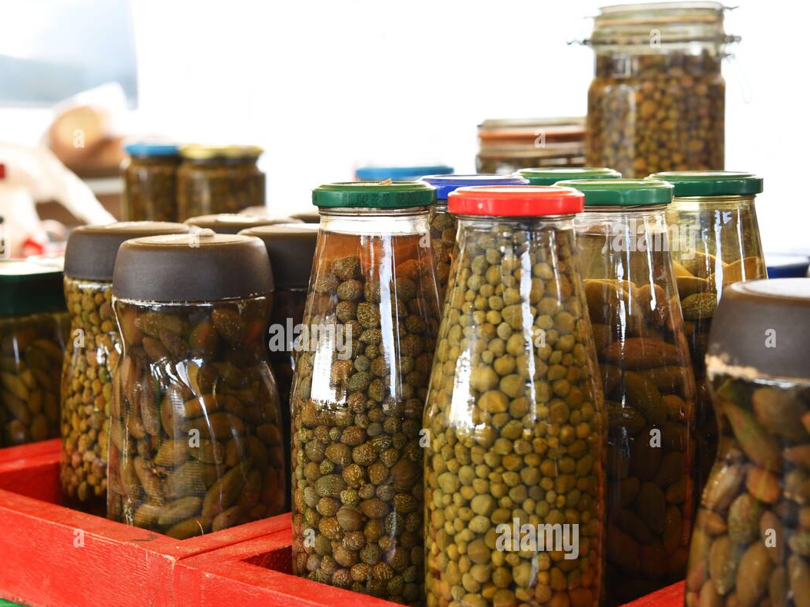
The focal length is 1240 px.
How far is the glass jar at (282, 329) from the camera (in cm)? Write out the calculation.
Endpoints: (244, 229), (289, 452)
True size ≈ 19.9 cm
Size in the image = √((289 − 244)² + (452 − 229)²) = 227 px
Depth = focal length × true size ÷ size in the image = 1240 × 19.9 ÷ 227 = 108.7 cm
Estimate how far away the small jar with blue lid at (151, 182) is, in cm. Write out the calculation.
Endpoints: (151, 142), (151, 220)
True size ≈ 11.1 cm
Size in the image = 220 − 142 = 78 px
Depth = focal length × true size ÷ size in the image = 1240 × 11.1 ÷ 78 = 176.5 cm
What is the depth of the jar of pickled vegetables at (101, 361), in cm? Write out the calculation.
Endpoints: (154, 221), (68, 499)
True size ≈ 26.7 cm
Size in the image = √((154 − 68)² + (499 − 221)²) = 291 px
Depth = focal length × true size ÷ size in the image = 1240 × 26.7 ÷ 291 = 113.8 cm
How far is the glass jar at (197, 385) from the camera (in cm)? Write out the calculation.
Endpoints: (197, 231), (197, 536)
True size ≈ 24.3 cm
Size in the image = 536 − 231 = 305 px
Depth = focal length × true size ÷ size in the image = 1240 × 24.3 ÷ 305 = 98.8 cm
